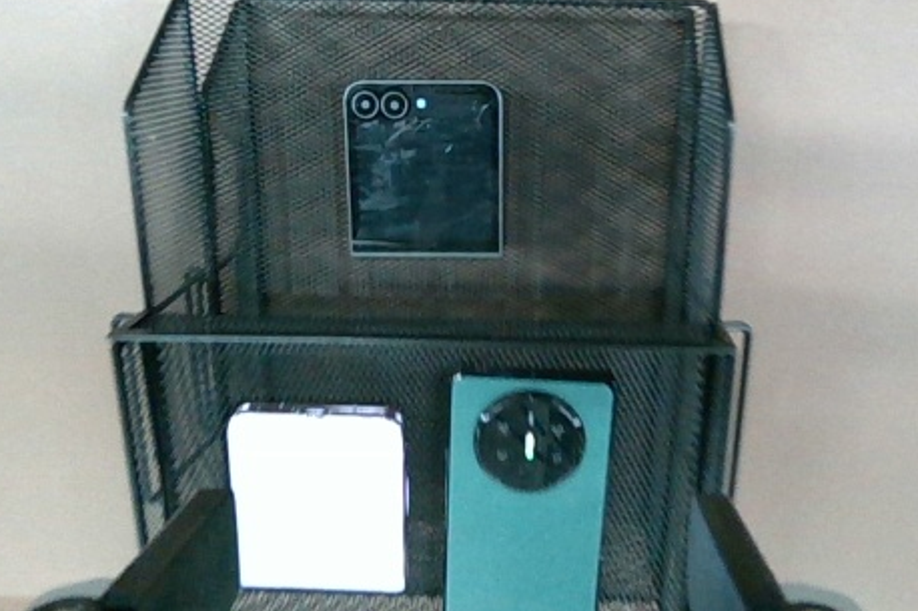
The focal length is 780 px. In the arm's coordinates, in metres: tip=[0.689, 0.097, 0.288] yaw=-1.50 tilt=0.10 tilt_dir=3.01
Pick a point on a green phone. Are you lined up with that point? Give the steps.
Green phone: pixel (528, 437)
Going straight down, the gripper lands at: (507, 228)
Error right in the picture ≈ 0.012 m
Error up in the picture ≈ -0.061 m
Picture right, in the arm's axes = (cos(yaw), sin(yaw)) = (cos(-1.50), sin(-1.50)) = (0.071, -0.997)
Picture up, in the arm's axes = (-sin(yaw), cos(yaw)) = (0.997, 0.071)
Move = error right * picture right + error up * picture up = 0.012 * (0.071, -0.997) + (-0.061) * (0.997, 0.071) = (-0.060, -0.016) m
Target = tip + move = (0.689, 0.097) + (-0.060, -0.016) = (0.629, 0.081) m
Distance to move = sqrt((-0.060)^2 + (-0.016)^2) = 0.062 m
Lined up (within 0.02 m)? 0.062 >= 0.02, so no
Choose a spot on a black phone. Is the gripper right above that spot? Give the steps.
Black phone: pixel (425, 139)
Going straight down, the gripper lands at: (507, 228)
Error right in the picture ≈ -0.044 m
Error up in the picture ≈ 0.052 m
Picture right, in the arm's axes = (cos(yaw), sin(yaw)) = (cos(-1.50), sin(-1.50)) = (0.071, -0.997)
Picture up, in the arm's axes = (-sin(yaw), cos(yaw)) = (0.997, 0.071)
Move = error right * picture right + error up * picture up = -0.044 * (0.071, -0.997) + 0.052 * (0.997, 0.071) = (0.049, 0.048) m
Target = tip + move = (0.689, 0.097) + (0.049, 0.048) = (0.738, 0.145) m
Distance to move = sqrt(0.049^2 + 0.048^2) = 0.069 m
Lined up (within 0.02 m)? 0.069 >= 0.02, so no
